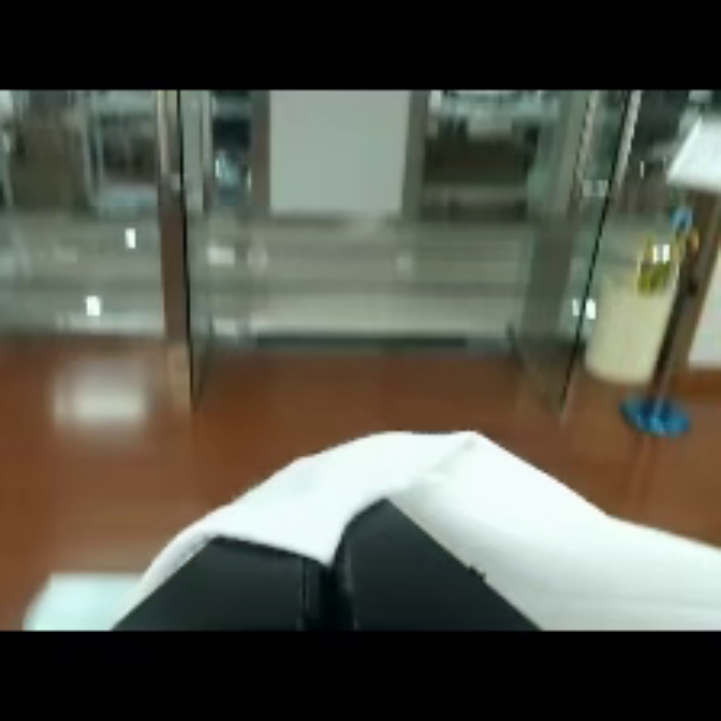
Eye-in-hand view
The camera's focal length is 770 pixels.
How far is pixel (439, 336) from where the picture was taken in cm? 116.8 cm
